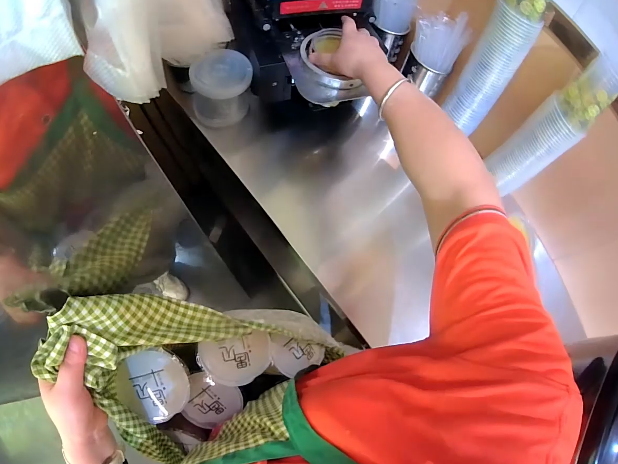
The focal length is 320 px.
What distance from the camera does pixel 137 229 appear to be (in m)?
0.322

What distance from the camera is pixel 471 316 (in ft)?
0.708

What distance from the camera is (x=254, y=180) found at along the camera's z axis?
780 millimetres

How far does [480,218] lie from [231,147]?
22.73 inches

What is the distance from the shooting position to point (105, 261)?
26.1cm

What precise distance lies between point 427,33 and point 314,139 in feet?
1.147

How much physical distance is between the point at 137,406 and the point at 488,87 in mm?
729

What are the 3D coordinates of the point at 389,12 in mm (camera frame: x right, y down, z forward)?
(178, -413, 505)

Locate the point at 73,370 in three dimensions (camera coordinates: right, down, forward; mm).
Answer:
(-183, 117, 191)

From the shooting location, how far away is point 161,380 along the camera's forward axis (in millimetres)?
303

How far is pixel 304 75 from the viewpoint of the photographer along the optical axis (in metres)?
0.482

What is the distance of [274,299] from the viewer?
121.9 cm

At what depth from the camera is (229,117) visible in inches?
24.54

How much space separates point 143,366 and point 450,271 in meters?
0.322

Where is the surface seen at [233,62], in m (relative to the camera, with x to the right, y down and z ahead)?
(-0.128, -0.313, 0.527)

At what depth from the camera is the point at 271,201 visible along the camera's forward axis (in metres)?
0.832
